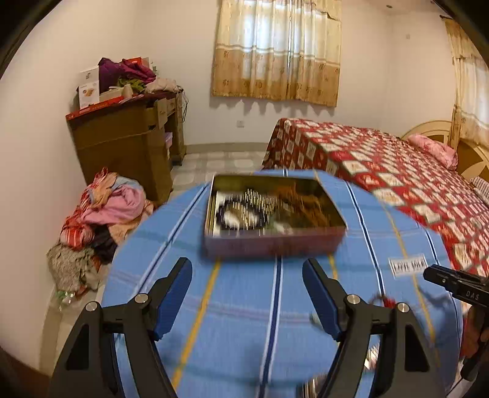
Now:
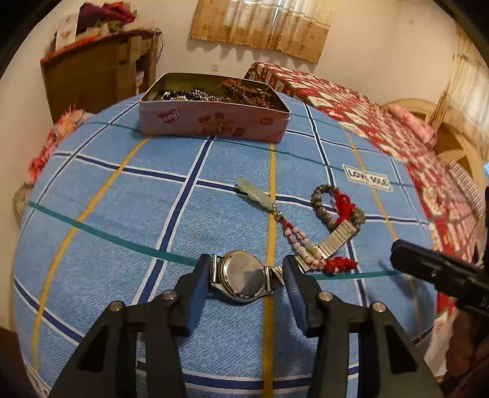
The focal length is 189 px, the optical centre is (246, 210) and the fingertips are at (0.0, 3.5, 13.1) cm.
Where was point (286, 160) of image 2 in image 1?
[345, 273]
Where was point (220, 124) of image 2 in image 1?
[287, 248]
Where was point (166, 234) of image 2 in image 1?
[265, 372]
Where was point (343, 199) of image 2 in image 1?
[390, 302]
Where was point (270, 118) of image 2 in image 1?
[330, 235]
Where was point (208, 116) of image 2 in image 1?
[276, 244]
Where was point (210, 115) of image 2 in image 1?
[278, 243]
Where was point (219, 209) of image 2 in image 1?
[302, 347]
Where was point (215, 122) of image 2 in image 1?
[283, 247]
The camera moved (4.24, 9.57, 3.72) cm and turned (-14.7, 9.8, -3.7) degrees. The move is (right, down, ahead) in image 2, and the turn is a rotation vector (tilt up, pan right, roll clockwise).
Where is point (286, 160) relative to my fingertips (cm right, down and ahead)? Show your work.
In image 1: (345, 273)
Lens distortion: too large to triangulate
Depth ≈ 21.9 cm
Right of the camera ≈ 4.9 cm
Down from the camera ≈ -6.1 cm
Offset = (right, down, depth) - fingertips = (4.9, -6.1, 21.9) - (0.0, 3.5, 13.1) = (4.9, -9.6, 8.8) cm
Between the fingers? no
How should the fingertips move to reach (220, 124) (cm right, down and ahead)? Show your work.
In image 1: (287, 248)
Lens distortion: too large to triangulate
Depth ≈ 21.5 cm
Right of the camera ≈ -3.2 cm
Down from the camera ≈ -10.7 cm
Offset = (right, down, depth) - fingertips = (-3.2, -10.7, 21.5) - (0.0, 3.5, 13.1) = (-3.2, -14.2, 8.4) cm
Between the fingers? no
